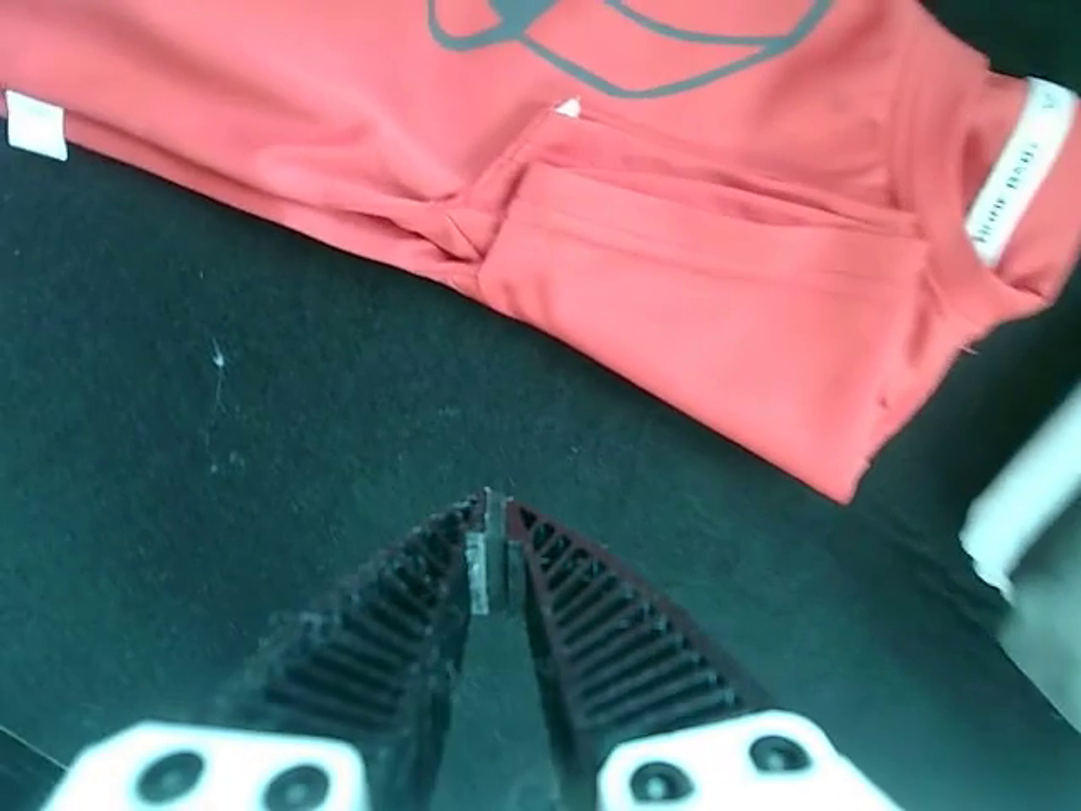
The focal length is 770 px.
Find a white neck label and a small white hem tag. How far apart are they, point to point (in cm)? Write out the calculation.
White neck label: pixel (1012, 178), depth ≈ 22.5 cm
Small white hem tag: pixel (29, 125), depth ≈ 21.4 cm
Difference across the image ≈ 28.1 cm
Depth difference = 22.5 − 21.4 = 1.1 cm
Distance = √(difference across the image² + depth difference²) = √(28.1² + 1.1²) = 28.1 cm
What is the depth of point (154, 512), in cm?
24.8
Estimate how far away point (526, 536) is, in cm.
11.9
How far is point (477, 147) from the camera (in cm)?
22.0
